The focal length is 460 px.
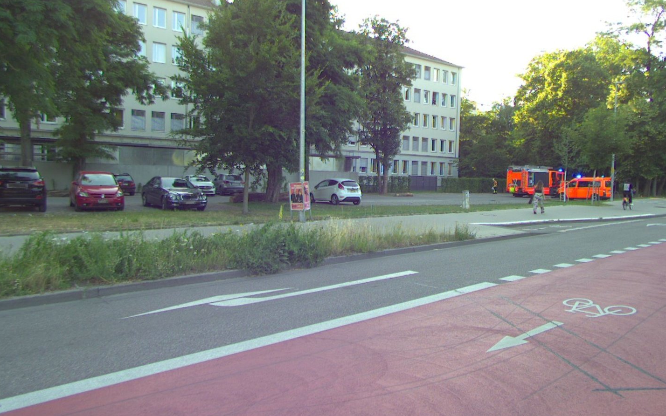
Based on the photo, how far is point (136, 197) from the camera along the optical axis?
1059 inches

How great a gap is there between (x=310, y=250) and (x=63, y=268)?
4149 mm

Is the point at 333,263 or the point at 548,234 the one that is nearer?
the point at 333,263

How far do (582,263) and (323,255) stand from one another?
16.3ft

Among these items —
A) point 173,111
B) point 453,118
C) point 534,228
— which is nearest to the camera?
point 534,228

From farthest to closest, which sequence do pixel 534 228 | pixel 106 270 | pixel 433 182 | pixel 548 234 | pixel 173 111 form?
pixel 433 182 → pixel 173 111 → pixel 534 228 → pixel 548 234 → pixel 106 270

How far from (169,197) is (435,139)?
52.2m

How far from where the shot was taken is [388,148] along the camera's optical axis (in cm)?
4305

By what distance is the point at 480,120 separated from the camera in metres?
76.7

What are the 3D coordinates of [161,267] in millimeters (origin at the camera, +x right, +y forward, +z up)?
(-2680, 7252, -892)

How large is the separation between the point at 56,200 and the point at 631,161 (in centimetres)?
5183

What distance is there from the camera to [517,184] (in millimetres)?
46911

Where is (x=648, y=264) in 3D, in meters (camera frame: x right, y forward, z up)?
(5.94, 8.81, -1.02)

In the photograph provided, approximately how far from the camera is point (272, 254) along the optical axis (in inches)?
329

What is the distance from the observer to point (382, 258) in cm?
948

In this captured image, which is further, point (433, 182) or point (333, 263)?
point (433, 182)

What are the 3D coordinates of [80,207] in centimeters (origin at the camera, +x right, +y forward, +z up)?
(-989, 1811, 4)

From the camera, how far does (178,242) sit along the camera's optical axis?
7906 mm

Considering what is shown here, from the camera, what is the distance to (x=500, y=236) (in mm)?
13407

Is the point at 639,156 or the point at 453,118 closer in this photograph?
the point at 639,156

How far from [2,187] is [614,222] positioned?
2318 centimetres

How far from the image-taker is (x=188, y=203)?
63.1 feet

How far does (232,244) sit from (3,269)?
3527 mm
